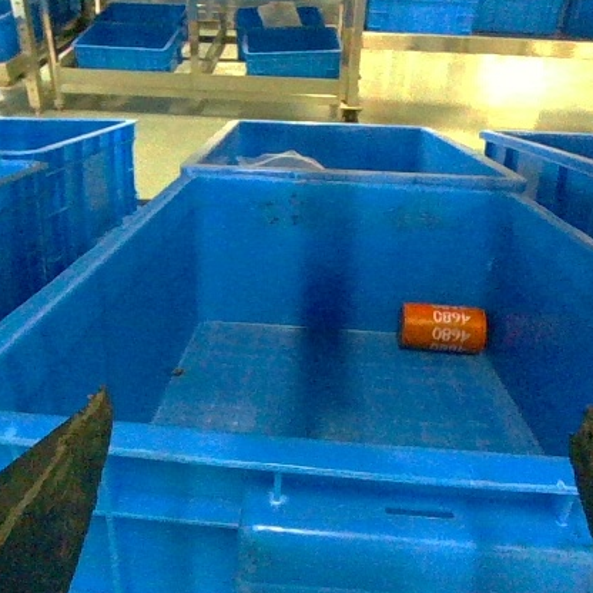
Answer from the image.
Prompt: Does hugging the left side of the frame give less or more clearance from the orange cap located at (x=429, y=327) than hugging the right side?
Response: more

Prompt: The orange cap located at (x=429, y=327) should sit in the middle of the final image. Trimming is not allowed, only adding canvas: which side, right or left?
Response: right

